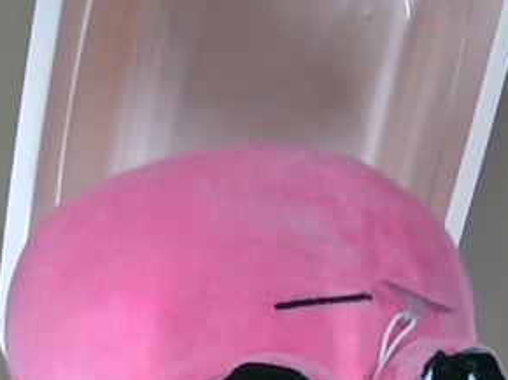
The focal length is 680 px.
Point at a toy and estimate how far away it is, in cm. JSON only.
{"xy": [237, 314], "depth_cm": 21.2}
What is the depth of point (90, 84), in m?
0.414
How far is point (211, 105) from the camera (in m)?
0.478
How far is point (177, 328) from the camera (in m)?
0.214
